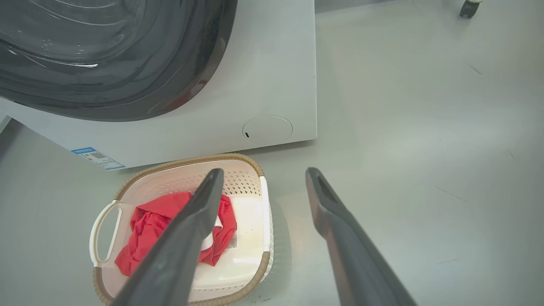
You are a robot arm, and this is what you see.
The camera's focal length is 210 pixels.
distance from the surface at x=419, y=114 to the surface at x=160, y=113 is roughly 57 cm
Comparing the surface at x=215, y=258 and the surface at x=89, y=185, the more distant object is the surface at x=89, y=185.
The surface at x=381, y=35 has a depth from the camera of 70 cm.
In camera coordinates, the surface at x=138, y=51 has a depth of 29 cm.
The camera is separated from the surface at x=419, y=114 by 51 cm.
